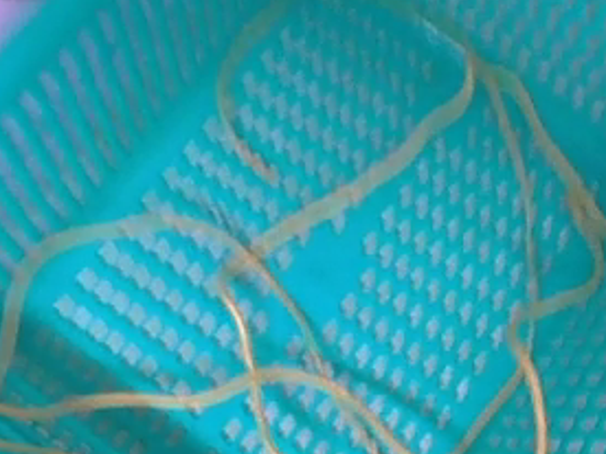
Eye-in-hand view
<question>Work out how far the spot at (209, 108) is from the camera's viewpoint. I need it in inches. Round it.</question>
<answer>around 16 inches</answer>
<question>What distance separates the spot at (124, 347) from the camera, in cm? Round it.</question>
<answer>around 37 centimetres</answer>
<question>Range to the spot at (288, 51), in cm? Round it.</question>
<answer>around 43 centimetres</answer>
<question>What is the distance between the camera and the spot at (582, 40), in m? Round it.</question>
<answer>around 0.40 metres</answer>
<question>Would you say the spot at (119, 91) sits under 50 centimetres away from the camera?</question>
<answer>yes</answer>
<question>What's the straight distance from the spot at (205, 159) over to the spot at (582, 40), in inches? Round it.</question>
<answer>around 7 inches</answer>
